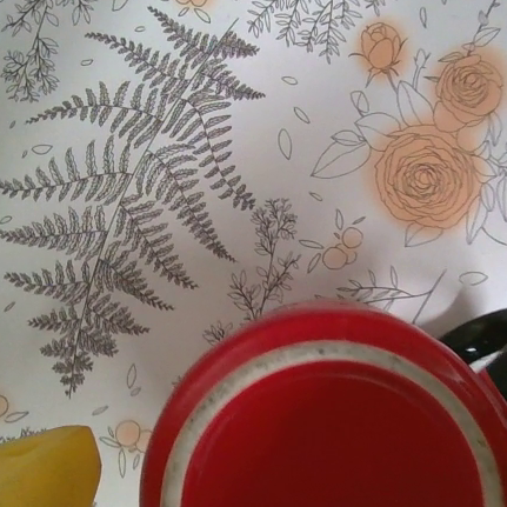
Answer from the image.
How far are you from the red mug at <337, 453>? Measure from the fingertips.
0.004 m.

